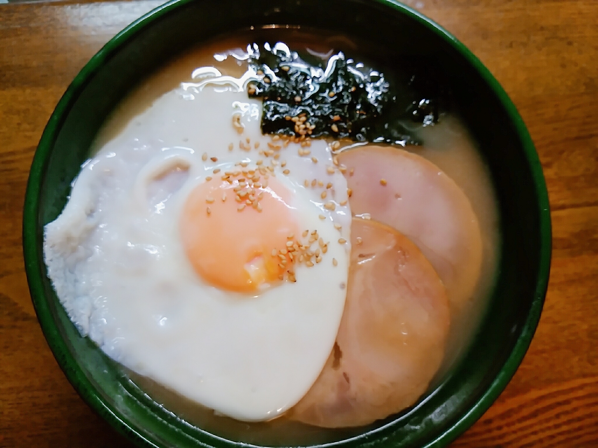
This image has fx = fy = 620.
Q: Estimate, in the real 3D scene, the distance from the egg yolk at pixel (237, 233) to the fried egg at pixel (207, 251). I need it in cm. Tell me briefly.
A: Estimated: 1.2 centimetres.
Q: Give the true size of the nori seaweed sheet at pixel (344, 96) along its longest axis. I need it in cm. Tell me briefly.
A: close to 7.3 centimetres
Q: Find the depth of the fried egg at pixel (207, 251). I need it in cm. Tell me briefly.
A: 20.9 centimetres.
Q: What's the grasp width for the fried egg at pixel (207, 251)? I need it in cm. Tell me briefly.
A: I'd say 11.3 centimetres.
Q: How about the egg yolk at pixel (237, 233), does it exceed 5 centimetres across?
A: no
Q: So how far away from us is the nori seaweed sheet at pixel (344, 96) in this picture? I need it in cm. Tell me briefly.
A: Around 23.5 centimetres.
